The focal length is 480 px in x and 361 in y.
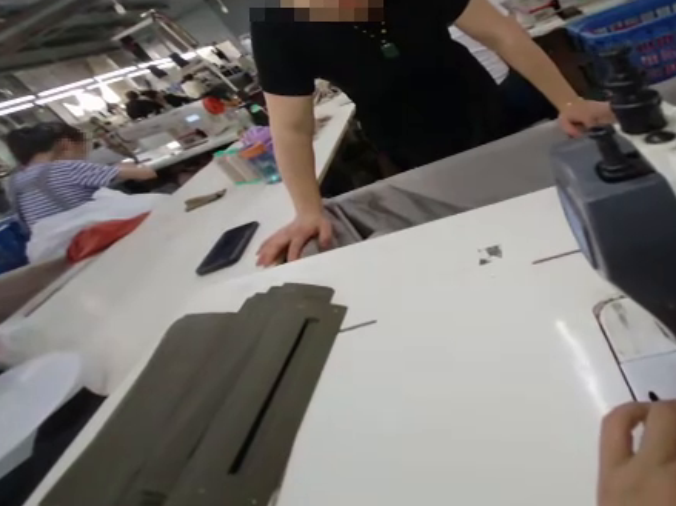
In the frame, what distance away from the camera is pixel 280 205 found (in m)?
1.111

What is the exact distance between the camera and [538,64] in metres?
0.726

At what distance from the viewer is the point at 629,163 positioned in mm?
155

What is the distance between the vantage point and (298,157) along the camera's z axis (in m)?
0.846

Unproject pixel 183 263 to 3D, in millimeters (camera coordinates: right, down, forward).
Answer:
(-294, 13, 1074)

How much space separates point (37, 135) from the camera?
214.2 centimetres

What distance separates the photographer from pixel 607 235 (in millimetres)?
164

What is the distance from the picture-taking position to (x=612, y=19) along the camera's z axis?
1.301 m

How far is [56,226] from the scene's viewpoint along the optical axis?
68.69 inches

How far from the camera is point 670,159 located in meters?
0.147

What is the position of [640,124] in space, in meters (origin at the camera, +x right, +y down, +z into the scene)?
(0.119, -0.064, 0.163)
